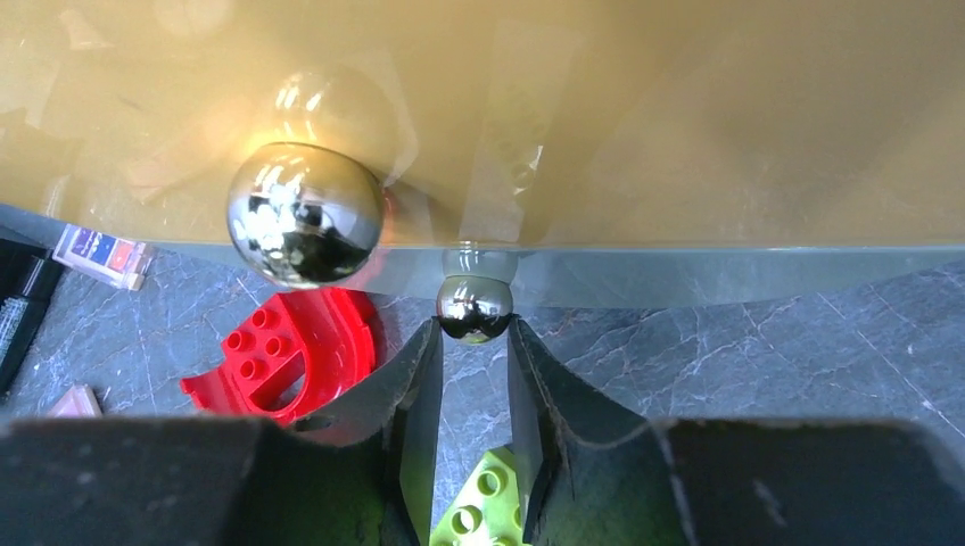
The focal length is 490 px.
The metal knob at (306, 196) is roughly 2 cm across.
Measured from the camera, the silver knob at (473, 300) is 12 cm away.
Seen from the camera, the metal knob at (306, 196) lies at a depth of 7 cm.
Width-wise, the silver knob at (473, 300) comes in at 2 cm.
